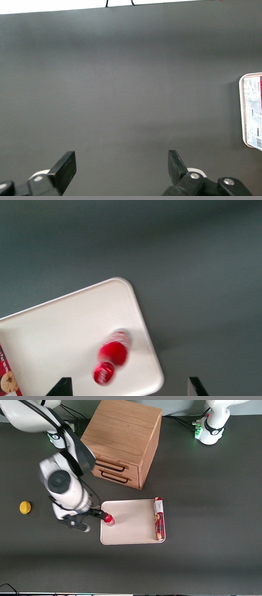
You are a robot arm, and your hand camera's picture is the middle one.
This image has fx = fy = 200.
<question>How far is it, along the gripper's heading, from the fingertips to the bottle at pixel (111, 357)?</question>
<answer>14.1 cm</answer>
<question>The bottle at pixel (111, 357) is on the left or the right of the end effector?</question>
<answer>Left</answer>
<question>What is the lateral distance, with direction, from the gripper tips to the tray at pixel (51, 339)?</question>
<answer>19.4 cm left</answer>
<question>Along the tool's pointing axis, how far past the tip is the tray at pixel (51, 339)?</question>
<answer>28.7 cm</answer>
